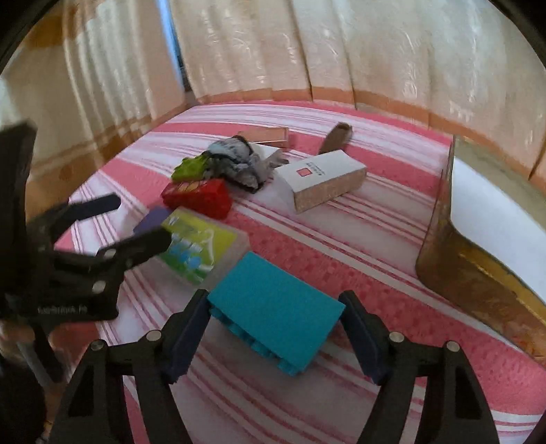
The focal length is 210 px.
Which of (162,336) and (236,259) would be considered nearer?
(162,336)

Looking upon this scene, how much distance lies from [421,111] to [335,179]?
30.1 centimetres

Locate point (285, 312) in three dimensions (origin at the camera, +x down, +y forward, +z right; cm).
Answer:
(3.9, 8.8, 0.6)

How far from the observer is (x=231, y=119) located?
15.57 inches

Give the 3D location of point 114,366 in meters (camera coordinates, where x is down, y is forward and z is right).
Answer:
(0.051, 0.048, -0.059)

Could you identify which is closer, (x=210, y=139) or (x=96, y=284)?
(x=96, y=284)

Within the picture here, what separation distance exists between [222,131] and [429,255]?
35.8 centimetres

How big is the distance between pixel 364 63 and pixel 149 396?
48.8 cm

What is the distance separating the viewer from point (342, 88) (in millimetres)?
343

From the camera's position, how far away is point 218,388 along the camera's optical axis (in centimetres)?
9.6

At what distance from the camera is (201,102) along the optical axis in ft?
1.882

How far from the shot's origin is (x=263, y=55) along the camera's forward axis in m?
0.371

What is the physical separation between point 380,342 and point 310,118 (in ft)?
1.184

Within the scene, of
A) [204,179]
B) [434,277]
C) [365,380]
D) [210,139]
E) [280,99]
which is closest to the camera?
[365,380]

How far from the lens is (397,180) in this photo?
20.1cm

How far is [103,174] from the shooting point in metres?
0.365

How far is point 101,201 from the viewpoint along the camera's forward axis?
0.162m

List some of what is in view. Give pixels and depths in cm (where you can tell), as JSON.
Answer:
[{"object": "tin", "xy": [463, 261]}, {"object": "bedspread", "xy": [358, 247], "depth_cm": 15.2}, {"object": "floss-pick case", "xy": [202, 244], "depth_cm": 14.0}, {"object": "teal brick", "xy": [275, 306], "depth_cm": 9.0}]
